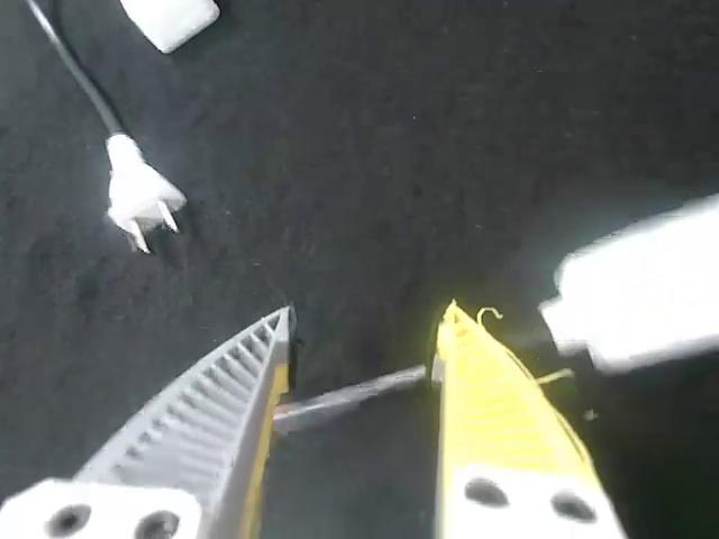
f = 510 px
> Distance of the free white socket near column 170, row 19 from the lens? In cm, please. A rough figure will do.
22 centimeters
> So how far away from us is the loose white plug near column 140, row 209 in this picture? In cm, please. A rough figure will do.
20 centimeters
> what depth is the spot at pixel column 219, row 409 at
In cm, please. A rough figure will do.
9 centimeters
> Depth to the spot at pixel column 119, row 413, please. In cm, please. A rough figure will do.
18 centimeters
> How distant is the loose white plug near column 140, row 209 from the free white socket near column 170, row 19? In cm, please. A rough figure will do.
9 centimeters
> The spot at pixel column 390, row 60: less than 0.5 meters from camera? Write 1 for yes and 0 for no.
1
